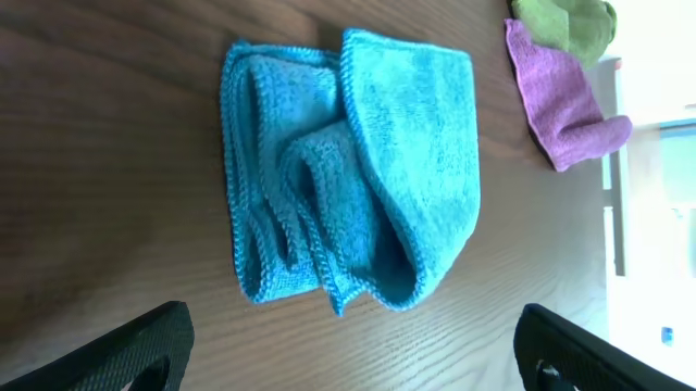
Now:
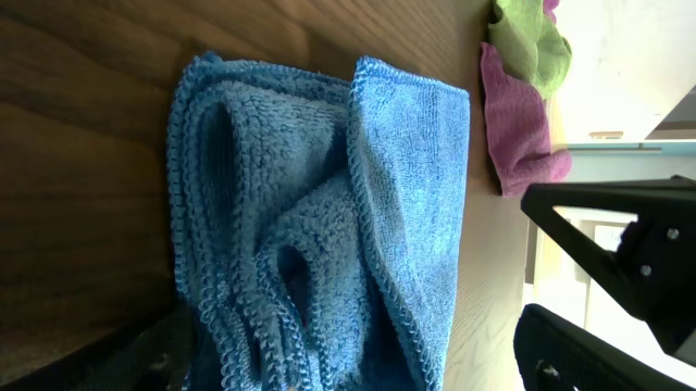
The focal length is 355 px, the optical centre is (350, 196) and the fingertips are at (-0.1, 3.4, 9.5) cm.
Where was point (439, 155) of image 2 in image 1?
[438, 106]
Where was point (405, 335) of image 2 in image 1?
[401, 232]
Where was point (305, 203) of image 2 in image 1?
[311, 134]
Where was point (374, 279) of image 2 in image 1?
[376, 195]
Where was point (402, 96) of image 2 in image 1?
[395, 59]
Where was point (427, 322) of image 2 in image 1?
[428, 230]
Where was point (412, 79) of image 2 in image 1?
[403, 45]
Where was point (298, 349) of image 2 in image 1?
[315, 239]
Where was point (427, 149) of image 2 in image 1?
[425, 100]
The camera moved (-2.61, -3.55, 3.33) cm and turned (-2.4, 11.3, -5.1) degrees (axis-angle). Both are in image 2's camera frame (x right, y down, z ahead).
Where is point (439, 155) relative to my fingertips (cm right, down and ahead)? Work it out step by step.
In image 1: (438, 106)
Lens distortion: small
Without the rotation = (438, 106) rotated by (2.4, -11.3, 5.1) degrees = (375, 98)
Parallax in x = 375 - 439 = -64 px
Pixels from centre = 375 - 350 = 25 px
Depth = (focal length * move right - pixels from centre * move ahead) / parallax = (355 * (-2.61) - 25 * 3.33) / (-64) = (-926.55 - 83.25) / (-64) = -1009.8 / (-64) = 15.8 cm
Right of the camera = (x - centre x) * depth / focal length = (439 - 350) * 15.8 / 355 = 4.0 cm
Down from the camera = (y - centre y) * depth / focal length = (155 - 196) * 15.8 / 355 = -1.8 cm
From the fingertips = (right, down, depth) - fingertips = (4.0, -1.8, 15.8) - (-0.1, 3.4, 9.5) = (4.1, -5.2, 6.3) cm
Between the fingers? no
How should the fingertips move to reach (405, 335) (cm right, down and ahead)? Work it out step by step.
In image 1: (401, 232)
Lens distortion: small
Without the rotation = (401, 232) rotated by (2.4, -11.3, 5.1) degrees = (328, 218)
Parallax in y = 218 - 335 = -117 px
Pixels from centre = 218 - 196 = 22 px
Depth = (focal length * move down - pixels from centre * move ahead) / parallax = (355 * (-3.55) - 22 * 3.33) / (-117) = (-1260.25 - 73.26) / (-117) = -1333.51 / (-117) = 11.4 cm
Right of the camera = (x - centre x) * depth / focal length = (405 - 350) * 11.4 / 355 = 1.8 cm
Down from the camera = (y - centre y) * depth / focal length = (335 - 196) * 11.4 / 355 = 4.5 cm
From the fingertips = (right, down, depth) - fingertips = (1.8, 4.5, 11.4) - (-0.1, 3.4, 9.5) = (1.9, 1.1, 1.9) cm
Between the fingers? no
